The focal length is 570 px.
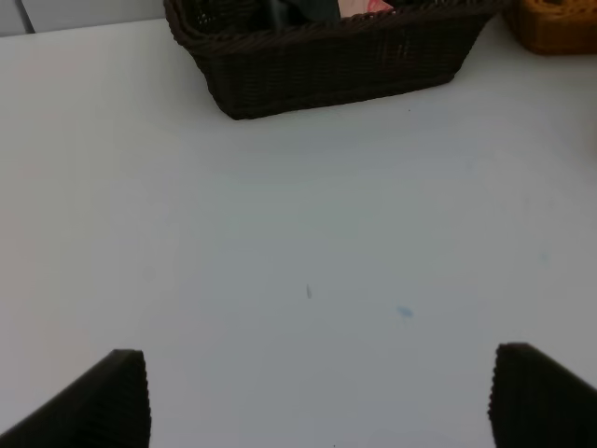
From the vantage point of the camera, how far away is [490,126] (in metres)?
0.464

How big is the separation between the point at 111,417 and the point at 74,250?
0.324 meters

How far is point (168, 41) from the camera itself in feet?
1.844

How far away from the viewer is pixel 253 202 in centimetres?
41.8

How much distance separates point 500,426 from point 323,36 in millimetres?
353

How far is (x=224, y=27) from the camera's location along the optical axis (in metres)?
0.571

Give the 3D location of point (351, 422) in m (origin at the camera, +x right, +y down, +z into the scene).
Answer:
(0.029, 0.107, 0.304)

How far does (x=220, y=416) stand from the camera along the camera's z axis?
12.20 inches

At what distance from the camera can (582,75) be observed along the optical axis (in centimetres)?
50.6

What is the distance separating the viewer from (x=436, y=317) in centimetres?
34.6

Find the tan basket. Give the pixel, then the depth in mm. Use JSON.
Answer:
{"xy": [555, 22], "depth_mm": 495}

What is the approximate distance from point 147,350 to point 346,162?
203 mm

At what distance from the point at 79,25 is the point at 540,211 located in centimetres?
47.4

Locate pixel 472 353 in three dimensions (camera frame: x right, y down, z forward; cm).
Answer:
(10.1, 7.6, 32.8)

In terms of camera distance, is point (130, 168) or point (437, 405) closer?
point (437, 405)

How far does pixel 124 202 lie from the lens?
42.3 centimetres

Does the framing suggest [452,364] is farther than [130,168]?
No
